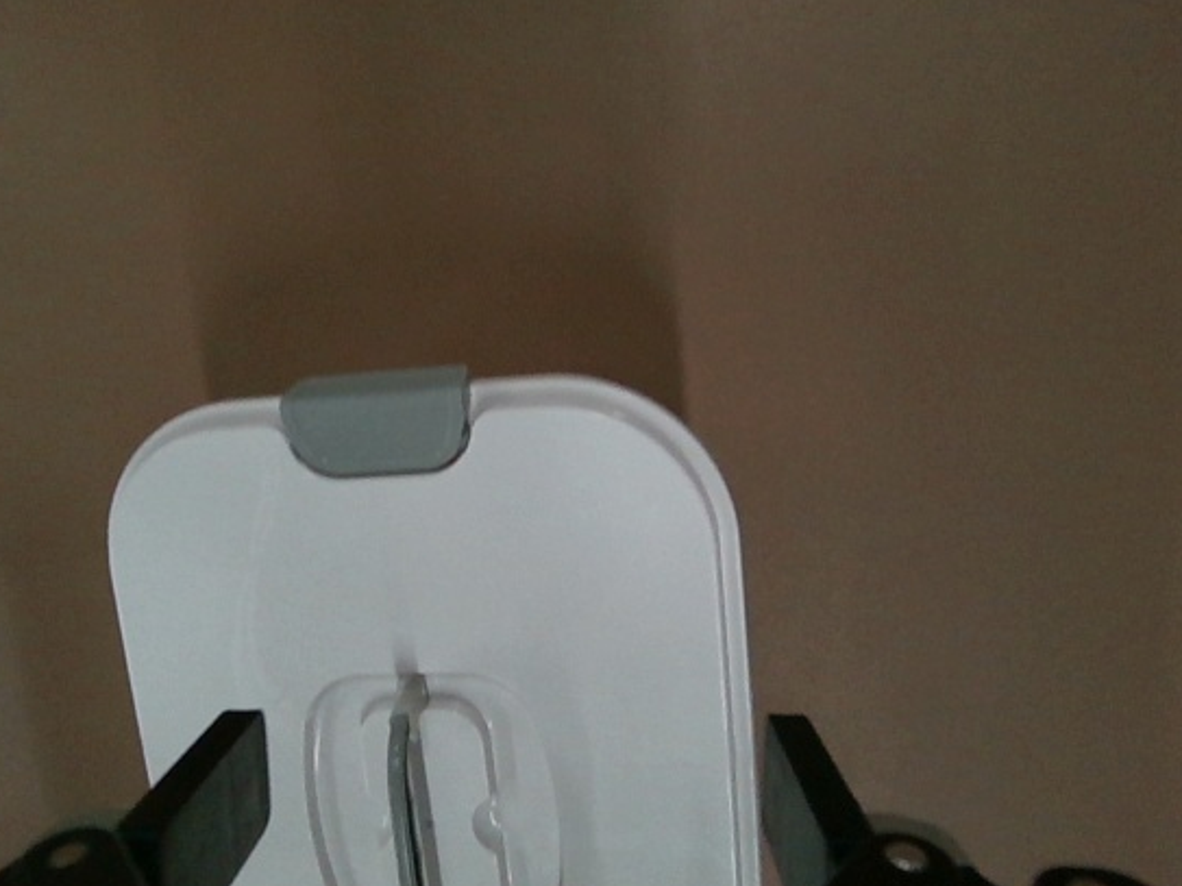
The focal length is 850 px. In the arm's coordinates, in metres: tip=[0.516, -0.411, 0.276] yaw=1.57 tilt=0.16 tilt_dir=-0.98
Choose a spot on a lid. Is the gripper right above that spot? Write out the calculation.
Lid: pixel (584, 564)
Going straight down, the gripper lands at: (586, 560)
Offset right in the image ≈ -0.001 m
Offset up in the image ≈ -0.002 m
Image right, in the arm's axes = (cos(yaw), sin(yaw)) = (cos(1.57), sin(1.57)) = (0.001, 1.000)
Image up, in the arm's axes = (-sin(yaw), cos(yaw)) = (-1.000, 0.001)
Move = offset right × image right + offset up × image up = -0.001 × (0.001, 1.000) + (-0.002) × (-1.000, 0.001) = (0.002, -0.001) m
Goal = tip + move = (0.516, -0.411) + (0.002, -0.001) = (0.518, -0.412) m
Distance to move = √(0.002² + (-0.001)²) = 0.002 m
Lined up (within 0.02 m)? 0.002 < 0.02, so yes
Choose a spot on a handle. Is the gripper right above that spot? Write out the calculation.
Handle: pixel (423, 826)
Going straight down, the gripper lands at: (586, 560)
Offset right in the image ≈ -0.064 m
Offset up in the image ≈ -0.107 m
Image right, in the arm's axes = (cos(yaw), sin(yaw)) = (cos(1.57), sin(1.57)) = (0.001, 1.000)
Image up, in the arm's axes = (-sin(yaw), cos(yaw)) = (-1.000, 0.001)
Move = offset right × image right + offset up × image up = -0.064 × (0.001, 1.000) + (-0.107) × (-1.000, 0.001) = (0.107, -0.064) m
Goal = tip + move = (0.516, -0.411) + (0.107, -0.064) = (0.623, -0.475) m
Distance to move = √(0.107² + (-0.064)²) = 0.125 m
Lined up (within 0.02 m)? 0.125 ≥ 0.02, so no
